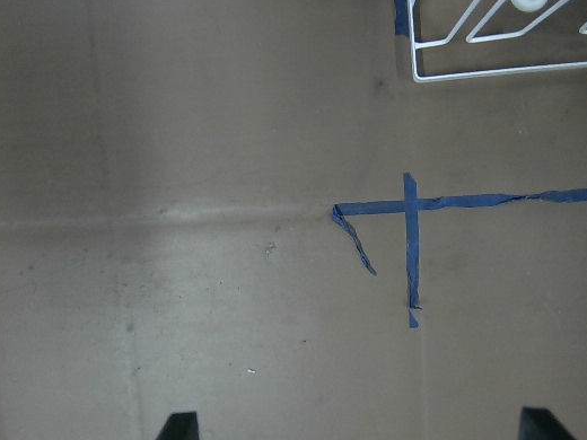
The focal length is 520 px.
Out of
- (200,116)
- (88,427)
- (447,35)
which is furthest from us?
(88,427)

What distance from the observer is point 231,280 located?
0.444 m

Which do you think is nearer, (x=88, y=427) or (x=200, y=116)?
(x=200, y=116)

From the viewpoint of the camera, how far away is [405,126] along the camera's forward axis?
0.416 meters

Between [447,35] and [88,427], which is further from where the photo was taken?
[88,427]

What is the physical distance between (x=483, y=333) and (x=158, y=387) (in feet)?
0.923

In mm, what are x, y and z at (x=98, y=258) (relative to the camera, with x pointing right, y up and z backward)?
(-167, -34, -456)

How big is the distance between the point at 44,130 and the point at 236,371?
26.2 cm

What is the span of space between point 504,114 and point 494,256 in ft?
0.372

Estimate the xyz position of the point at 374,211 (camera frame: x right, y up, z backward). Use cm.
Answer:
(6.6, 0.7, -42.5)

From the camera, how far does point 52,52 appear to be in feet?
1.467

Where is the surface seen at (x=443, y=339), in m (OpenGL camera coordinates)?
(0.124, -0.099, -0.425)

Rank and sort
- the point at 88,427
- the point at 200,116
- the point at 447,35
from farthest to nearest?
the point at 88,427, the point at 200,116, the point at 447,35

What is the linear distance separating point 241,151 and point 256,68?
6.8 cm

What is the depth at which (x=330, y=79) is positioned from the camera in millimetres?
421

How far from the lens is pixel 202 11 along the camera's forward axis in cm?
43.0

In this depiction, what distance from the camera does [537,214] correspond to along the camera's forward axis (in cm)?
40.8

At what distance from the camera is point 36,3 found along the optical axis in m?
0.446

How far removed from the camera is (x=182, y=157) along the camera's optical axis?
44.1 cm

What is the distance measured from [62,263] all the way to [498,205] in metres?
0.370

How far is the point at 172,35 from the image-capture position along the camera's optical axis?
43.4 cm

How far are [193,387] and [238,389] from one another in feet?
0.130

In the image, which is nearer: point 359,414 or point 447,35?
point 447,35
